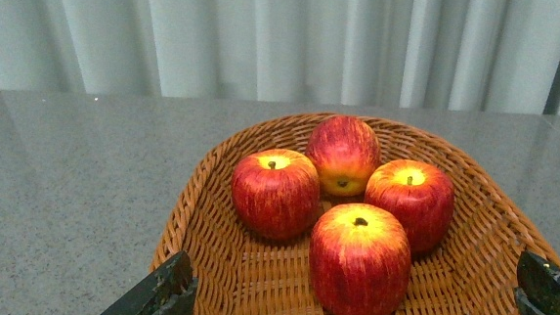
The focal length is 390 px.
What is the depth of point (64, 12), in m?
0.601
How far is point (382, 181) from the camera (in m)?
0.297
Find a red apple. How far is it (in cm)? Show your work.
Position in the image: (413, 189)
Edges: (385, 164), (445, 233)
Apparent span = sqrt((445 - 385)^2 + (233 - 164)^2) = 91 px
Real span ≈ 6.9 cm
Depth = focal length * real span / apparent span = 390 * 6.9 / 91 = 29.6 cm
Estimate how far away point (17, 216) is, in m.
0.362
